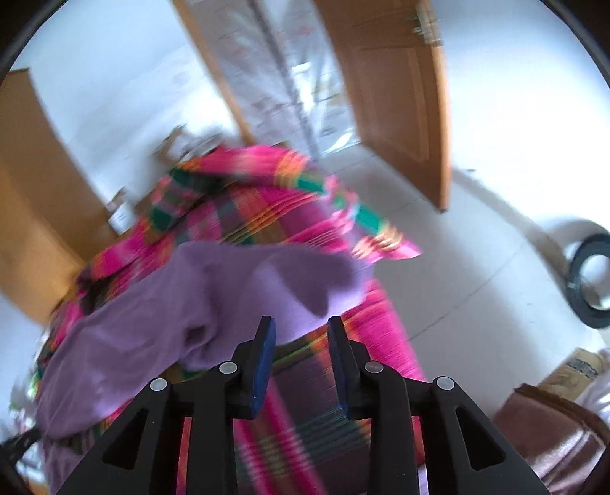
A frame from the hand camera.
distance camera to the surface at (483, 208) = 38.2 inches
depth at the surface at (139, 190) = 45.1 inches
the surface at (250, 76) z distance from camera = 45.8 inches
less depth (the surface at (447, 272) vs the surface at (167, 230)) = the surface at (167, 230)
